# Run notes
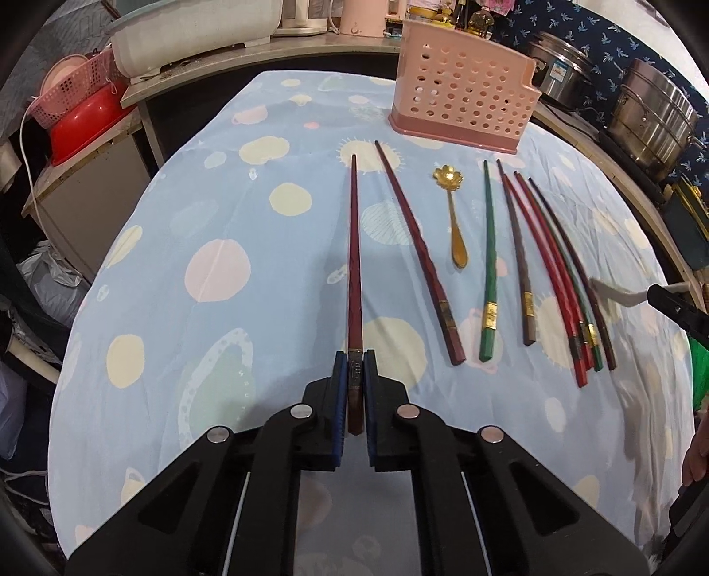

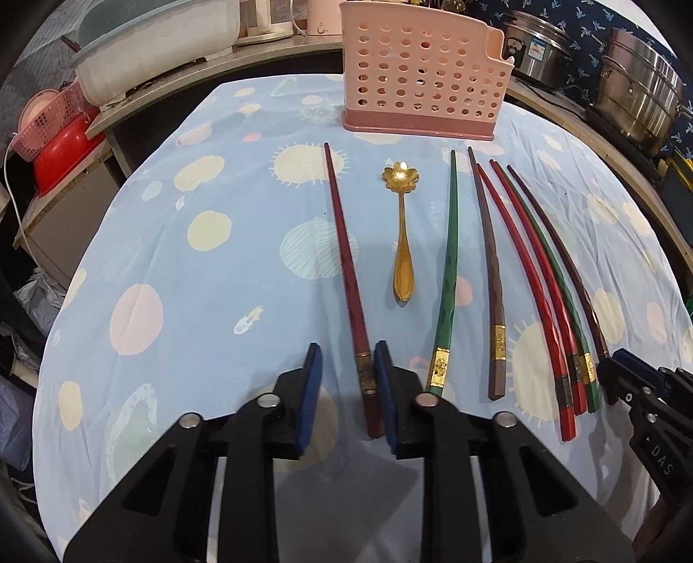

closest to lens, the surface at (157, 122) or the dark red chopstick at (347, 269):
the dark red chopstick at (347, 269)
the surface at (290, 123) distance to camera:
0.26 m
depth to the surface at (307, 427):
0.07 m
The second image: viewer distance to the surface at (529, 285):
0.15 m
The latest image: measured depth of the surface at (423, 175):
0.20 m
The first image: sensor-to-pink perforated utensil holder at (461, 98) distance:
0.24 m
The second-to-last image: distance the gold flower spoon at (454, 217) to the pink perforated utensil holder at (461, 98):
0.17 m
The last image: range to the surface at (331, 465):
0.09 m
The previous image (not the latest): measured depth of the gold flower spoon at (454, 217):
0.21 m
